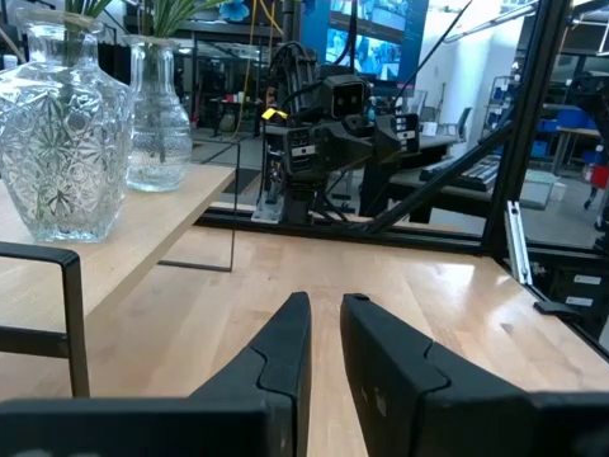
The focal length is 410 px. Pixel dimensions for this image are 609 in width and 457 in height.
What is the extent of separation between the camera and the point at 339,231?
788 mm

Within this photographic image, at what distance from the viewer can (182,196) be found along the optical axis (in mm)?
383

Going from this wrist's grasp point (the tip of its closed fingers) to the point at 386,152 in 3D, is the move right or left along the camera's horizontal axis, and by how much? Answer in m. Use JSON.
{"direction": "right", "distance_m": 0.099}

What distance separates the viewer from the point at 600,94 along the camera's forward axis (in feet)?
2.67

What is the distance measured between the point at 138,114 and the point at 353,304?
0.33 meters

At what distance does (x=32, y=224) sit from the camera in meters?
0.23

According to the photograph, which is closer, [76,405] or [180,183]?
[76,405]

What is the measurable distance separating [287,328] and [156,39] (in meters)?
0.34

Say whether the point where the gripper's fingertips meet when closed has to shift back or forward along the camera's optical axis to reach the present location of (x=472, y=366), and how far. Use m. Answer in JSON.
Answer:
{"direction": "back", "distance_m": 0.043}

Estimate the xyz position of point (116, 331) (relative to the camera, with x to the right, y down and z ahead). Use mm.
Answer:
(-200, 110, 423)

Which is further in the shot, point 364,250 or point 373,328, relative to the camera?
point 364,250

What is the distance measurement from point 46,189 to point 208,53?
4083 millimetres

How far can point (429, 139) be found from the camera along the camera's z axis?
136.2cm

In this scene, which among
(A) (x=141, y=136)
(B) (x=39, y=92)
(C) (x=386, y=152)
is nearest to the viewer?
(B) (x=39, y=92)

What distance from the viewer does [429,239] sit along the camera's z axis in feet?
2.64

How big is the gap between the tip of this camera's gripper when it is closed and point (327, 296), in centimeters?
45.3

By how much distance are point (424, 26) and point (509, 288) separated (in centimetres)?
132.4

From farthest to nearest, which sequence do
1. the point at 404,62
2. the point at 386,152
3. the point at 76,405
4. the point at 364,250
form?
the point at 404,62
the point at 364,250
the point at 386,152
the point at 76,405

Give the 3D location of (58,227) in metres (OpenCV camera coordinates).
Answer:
(-0.144, 0.000, 0.233)

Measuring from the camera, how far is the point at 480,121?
4186mm

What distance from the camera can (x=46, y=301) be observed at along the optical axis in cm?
17.9

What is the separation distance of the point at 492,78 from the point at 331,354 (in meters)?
4.33

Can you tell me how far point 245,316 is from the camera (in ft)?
1.59

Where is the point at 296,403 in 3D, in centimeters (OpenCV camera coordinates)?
(-0.1, 2.5, 6.0)

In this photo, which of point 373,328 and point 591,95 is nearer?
point 373,328

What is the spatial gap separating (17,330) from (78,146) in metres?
0.11

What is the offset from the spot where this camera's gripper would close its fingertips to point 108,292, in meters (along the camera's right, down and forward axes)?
(-0.101, 0.011, 0.086)
